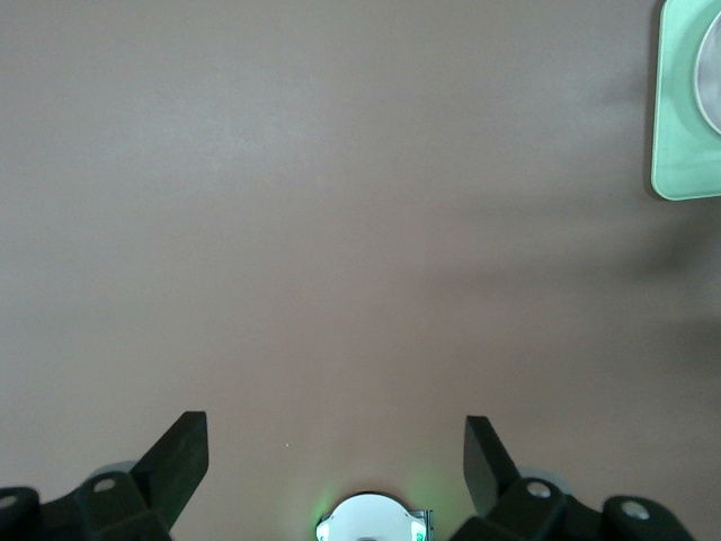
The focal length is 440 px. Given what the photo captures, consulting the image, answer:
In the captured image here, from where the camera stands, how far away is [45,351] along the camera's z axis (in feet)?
2.233

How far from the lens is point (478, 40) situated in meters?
0.559

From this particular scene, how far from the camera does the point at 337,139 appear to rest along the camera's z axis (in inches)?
23.33

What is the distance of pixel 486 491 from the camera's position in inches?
4.85

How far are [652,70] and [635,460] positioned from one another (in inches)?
22.62

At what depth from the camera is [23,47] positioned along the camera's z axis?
0.580 m

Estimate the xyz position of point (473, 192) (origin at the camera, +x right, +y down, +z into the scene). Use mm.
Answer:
(151, -115, 603)

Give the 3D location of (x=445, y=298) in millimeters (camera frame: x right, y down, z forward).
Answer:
(119, 33, 638)

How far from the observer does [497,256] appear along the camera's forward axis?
622 mm

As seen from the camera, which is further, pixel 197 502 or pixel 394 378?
pixel 197 502

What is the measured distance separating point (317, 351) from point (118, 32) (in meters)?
0.512

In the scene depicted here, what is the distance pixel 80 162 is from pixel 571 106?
0.680m

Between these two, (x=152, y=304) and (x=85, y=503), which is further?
(x=152, y=304)

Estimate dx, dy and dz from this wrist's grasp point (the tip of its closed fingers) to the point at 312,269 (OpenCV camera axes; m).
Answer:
(-0.064, -0.070, 0.471)

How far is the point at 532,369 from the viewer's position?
2.158 feet

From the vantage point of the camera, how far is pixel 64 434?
0.714 meters

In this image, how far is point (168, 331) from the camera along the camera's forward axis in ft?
2.185

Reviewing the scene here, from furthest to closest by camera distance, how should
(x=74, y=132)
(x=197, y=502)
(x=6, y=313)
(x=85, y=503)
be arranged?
(x=197, y=502) > (x=6, y=313) > (x=74, y=132) > (x=85, y=503)

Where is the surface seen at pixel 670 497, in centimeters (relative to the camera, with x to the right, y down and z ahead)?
(49.4, 35.8, 69.8)

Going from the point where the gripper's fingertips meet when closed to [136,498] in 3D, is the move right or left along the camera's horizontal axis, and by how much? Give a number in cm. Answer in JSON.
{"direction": "left", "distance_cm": 4.5}

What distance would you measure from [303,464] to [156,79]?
615 mm

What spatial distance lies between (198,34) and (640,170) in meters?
0.618

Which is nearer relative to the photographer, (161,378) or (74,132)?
(74,132)

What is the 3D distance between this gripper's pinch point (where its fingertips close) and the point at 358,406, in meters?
0.538

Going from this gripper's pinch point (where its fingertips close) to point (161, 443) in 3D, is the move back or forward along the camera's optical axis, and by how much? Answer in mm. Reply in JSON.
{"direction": "back", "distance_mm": 36}

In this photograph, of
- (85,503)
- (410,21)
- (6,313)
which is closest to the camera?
(85,503)

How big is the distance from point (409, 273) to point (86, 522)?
555 mm
